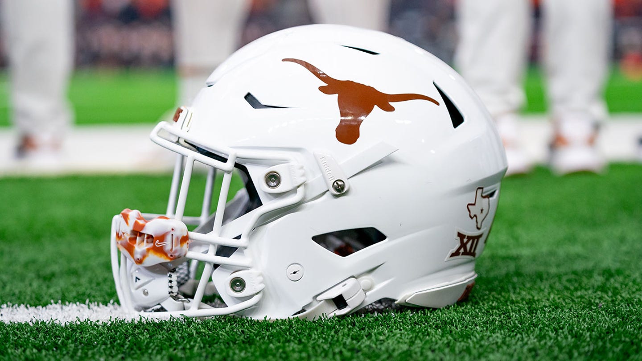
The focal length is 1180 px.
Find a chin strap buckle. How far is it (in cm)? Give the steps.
Pixel: (337, 300)
Endpoints: (297, 317), (362, 288)
Apparent size = √((362 − 297)² + (317 − 288)²) = 71 px
Real size ≈ 6.4 cm
Depth = focal length × real size ÷ apparent size = 1180 × 6.4 ÷ 71 = 106.4 cm
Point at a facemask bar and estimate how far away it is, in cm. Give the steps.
Pixel: (215, 234)
Endpoints: (176, 313), (224, 147)
Apparent size = √((224 − 176)² + (313 − 147)²) = 173 px
Real size ≈ 15.3 cm
Depth = focal length × real size ÷ apparent size = 1180 × 15.3 ÷ 173 = 104.4 cm
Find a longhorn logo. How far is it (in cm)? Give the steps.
Pixel: (355, 100)
Endpoints: (281, 60), (438, 104)
Apparent size = √((438 − 281)² + (104 − 60)²) = 163 px
Real size ≈ 14.6 cm
Depth = focal length × real size ÷ apparent size = 1180 × 14.6 ÷ 163 = 105.7 cm
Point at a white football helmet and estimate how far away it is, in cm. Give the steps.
Pixel: (319, 186)
Endpoints: (114, 259), (490, 121)
Apparent size = √((490 − 114)² + (259 − 121)²) = 401 px
Real size ≈ 36.1 cm
Depth = focal length × real size ÷ apparent size = 1180 × 36.1 ÷ 401 = 106.2 cm
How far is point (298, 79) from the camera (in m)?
1.069
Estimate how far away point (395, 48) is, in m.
1.108
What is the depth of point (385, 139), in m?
1.056
